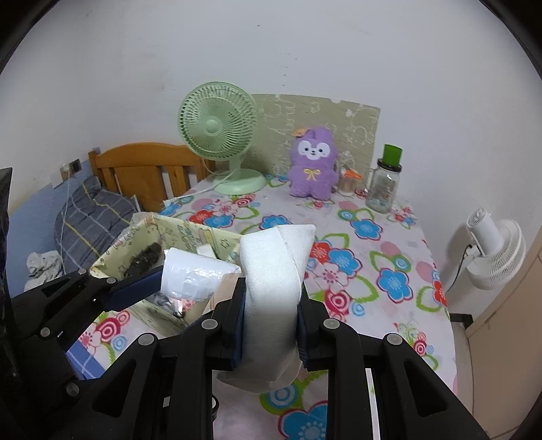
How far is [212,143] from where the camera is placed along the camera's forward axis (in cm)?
47.7

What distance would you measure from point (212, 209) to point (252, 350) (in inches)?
18.96

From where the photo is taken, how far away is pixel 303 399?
0.190 meters

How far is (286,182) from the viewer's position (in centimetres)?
67.0

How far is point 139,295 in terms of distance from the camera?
121 millimetres

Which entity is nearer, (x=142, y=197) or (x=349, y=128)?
(x=349, y=128)

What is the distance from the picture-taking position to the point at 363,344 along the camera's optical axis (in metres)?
0.070

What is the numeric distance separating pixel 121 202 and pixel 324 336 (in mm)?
1144

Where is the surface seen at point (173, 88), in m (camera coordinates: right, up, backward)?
(-0.374, 0.558, -0.608)

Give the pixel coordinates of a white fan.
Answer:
[495,250]

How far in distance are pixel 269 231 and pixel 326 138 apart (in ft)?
1.827

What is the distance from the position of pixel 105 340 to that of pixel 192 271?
0.275 meters

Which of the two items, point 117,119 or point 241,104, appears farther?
point 117,119

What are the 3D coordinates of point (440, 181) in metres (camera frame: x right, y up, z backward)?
(0.592, 0.173, -0.529)

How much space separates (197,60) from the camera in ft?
1.718

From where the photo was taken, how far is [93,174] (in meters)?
0.972

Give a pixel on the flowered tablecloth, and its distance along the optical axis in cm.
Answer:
(366, 257), 39.1 cm

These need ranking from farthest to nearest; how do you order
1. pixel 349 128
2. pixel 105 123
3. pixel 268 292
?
1. pixel 105 123
2. pixel 349 128
3. pixel 268 292

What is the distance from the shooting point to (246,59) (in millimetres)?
500
